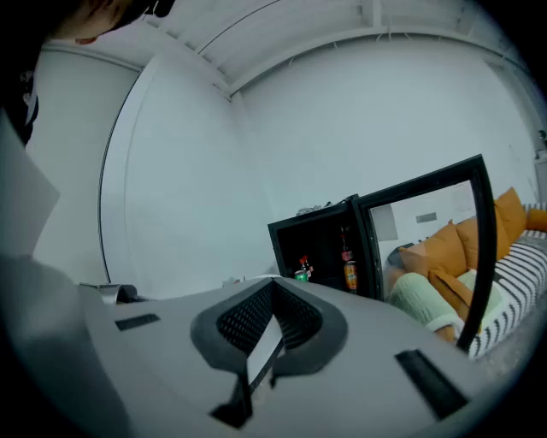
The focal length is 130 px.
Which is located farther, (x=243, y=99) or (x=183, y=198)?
(x=243, y=99)

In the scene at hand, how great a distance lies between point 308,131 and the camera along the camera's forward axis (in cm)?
91.2

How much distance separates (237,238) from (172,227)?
39.8 cm

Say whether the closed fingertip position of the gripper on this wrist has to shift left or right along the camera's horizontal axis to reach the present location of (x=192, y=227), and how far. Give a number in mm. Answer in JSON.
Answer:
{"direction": "left", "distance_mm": 405}

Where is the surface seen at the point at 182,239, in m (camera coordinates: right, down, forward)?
(-0.430, 0.107, 0.525)

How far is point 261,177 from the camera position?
108.9 cm

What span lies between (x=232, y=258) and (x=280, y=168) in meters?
0.773

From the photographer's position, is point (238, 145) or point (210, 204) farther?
point (238, 145)

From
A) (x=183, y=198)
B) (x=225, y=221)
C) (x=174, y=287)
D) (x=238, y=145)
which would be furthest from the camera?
(x=238, y=145)

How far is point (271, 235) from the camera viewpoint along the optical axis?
21.69 inches

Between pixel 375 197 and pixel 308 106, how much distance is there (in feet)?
3.522

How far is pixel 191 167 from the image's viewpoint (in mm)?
657

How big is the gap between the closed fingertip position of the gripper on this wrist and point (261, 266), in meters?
0.870

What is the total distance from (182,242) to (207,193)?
12.72 inches

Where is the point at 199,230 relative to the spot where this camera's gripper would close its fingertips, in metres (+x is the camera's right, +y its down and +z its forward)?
(-0.382, 0.017, 0.508)

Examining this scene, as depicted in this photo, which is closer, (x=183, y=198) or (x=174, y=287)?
(x=174, y=287)

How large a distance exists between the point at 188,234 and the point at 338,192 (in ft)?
3.110

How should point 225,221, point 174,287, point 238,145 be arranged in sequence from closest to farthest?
point 174,287
point 225,221
point 238,145

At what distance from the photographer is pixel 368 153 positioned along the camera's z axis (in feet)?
2.386

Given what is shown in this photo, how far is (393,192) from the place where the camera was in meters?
0.275

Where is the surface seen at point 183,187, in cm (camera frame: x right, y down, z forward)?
(-48.0, -15.5, 59.1)

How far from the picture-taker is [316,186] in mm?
908

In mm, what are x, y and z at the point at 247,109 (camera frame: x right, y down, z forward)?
(-300, -1189, 1177)

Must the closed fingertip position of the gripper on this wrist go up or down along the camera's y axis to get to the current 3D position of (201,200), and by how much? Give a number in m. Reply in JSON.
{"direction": "up", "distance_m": 0.146}

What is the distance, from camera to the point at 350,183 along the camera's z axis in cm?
80.0

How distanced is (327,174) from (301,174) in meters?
0.198

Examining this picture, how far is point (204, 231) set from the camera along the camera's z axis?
2.096 feet
